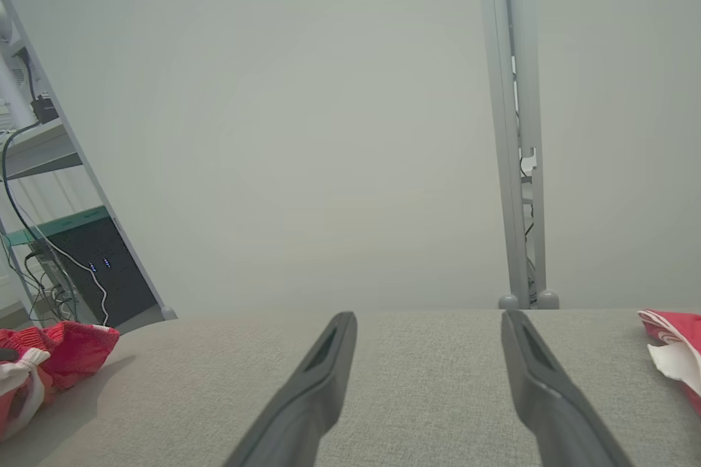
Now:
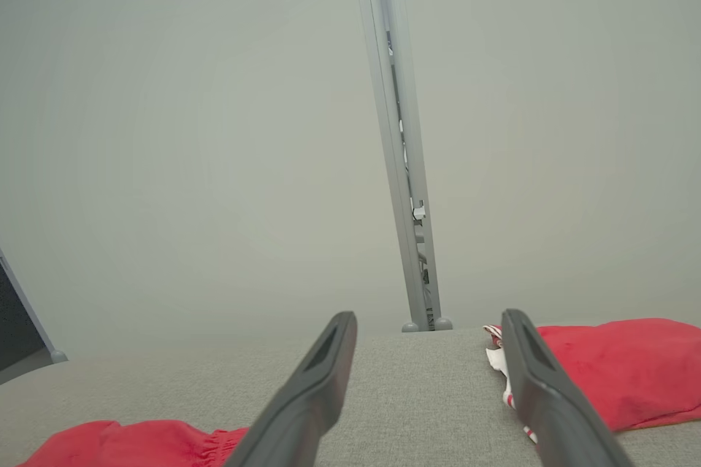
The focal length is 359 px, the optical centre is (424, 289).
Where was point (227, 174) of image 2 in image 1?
[314, 129]
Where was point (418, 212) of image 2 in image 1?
[528, 167]
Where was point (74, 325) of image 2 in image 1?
[180, 285]
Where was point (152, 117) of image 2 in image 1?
[240, 69]
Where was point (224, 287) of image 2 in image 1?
[312, 251]
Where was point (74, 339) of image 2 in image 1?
[180, 298]
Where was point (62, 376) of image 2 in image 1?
[159, 338]
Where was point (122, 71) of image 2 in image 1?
[209, 20]
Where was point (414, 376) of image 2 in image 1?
hidden
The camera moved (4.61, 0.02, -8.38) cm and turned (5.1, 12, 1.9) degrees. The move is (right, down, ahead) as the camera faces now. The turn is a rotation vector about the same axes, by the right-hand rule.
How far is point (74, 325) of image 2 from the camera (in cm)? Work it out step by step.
In image 1: (180, 285)
Lens distortion: too large to triangulate
Estimated depth: about 85.5 cm
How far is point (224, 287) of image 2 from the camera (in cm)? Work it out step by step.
In image 1: (312, 251)
Lens distortion: small
Corrected for the turn = (312, 251) rotated by (-5.1, -12, -1.9) degrees = (222, 287)
Disparity in x = 222 - 224 = -2 px, too small to triangulate
Estimated depth: about 78.7 cm
